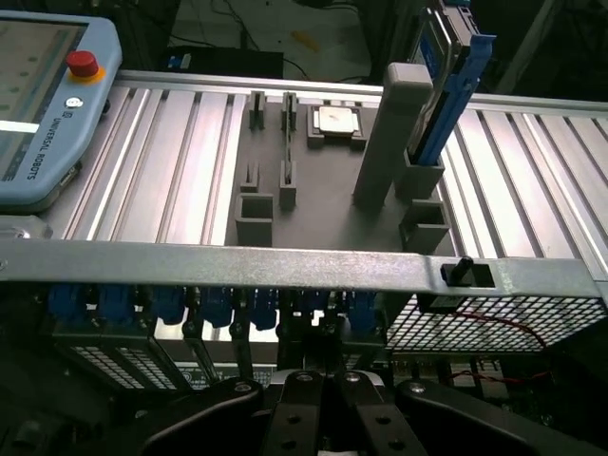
Input: What's the range from the camera to the point at (278, 243)?
A: 338 millimetres B: 110 millimetres C: 232 millimetres D: 160 millimetres
Output: A
Input: Work out how far the point at (278, 243) is from the point at (224, 97).
A: 43 millimetres B: 230 millimetres C: 131 millimetres D: 75 millimetres
Output: B
Input: Need depth of the point at (224, 97) from the camera.
A: 670 millimetres B: 463 millimetres
Output: B
Input: Work out how far the point at (264, 417) is from the camera's viewpoint.
A: 154 millimetres B: 62 millimetres C: 98 millimetres D: 243 millimetres
Output: C
Input: Quick one: the point at (307, 161) nearer the lens than the point at (367, 312)?
A: Yes B: No
Output: B
Input: The point at (382, 184) is how far from the camera?
A: 344 millimetres B: 222 millimetres C: 532 millimetres
Output: A
Input: What's the distance from my viewpoint to the point at (468, 139)?
A: 988 millimetres B: 453 millimetres C: 2152 millimetres D: 208 millimetres
Output: B
Input: Estimate the distance that separates the point at (382, 184) and the point at (367, 312).
A: 94 millimetres B: 206 millimetres
Output: B
